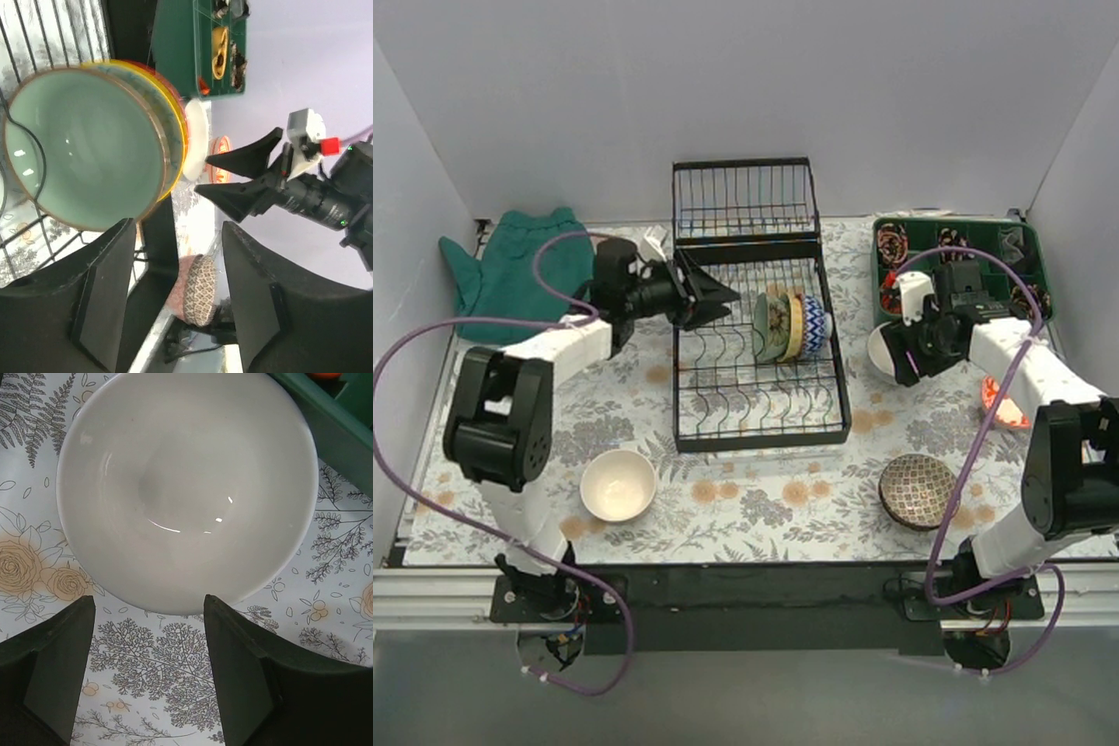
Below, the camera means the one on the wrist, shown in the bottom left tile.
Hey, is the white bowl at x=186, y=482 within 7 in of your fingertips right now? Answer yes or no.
yes

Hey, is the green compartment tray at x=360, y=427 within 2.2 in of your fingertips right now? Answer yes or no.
no

